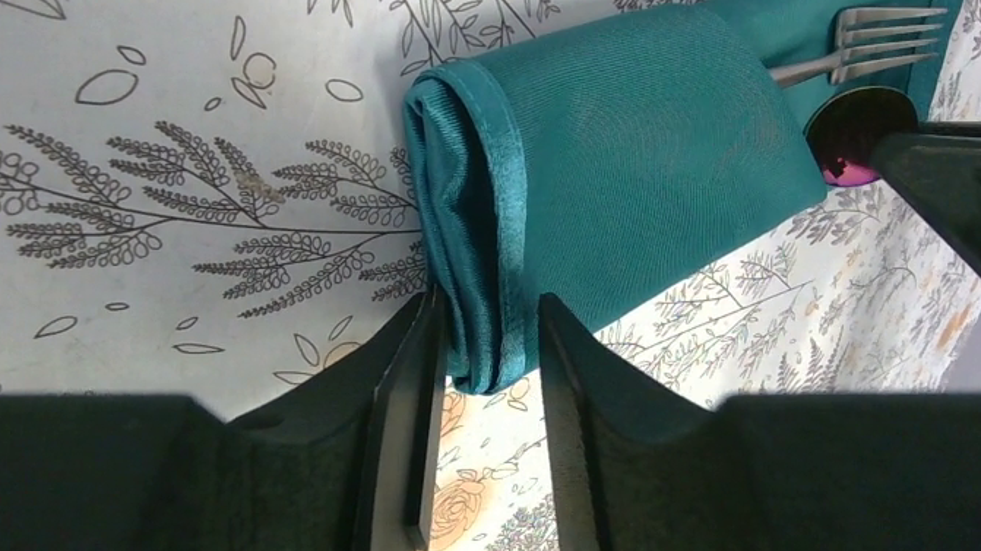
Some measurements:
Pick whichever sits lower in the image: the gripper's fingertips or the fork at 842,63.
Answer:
The gripper's fingertips are lower in the image.
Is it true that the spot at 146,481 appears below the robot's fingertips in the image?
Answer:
Yes.
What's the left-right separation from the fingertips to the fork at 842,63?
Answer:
127 mm right.
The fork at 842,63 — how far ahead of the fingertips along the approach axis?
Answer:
Looks like 106 mm.
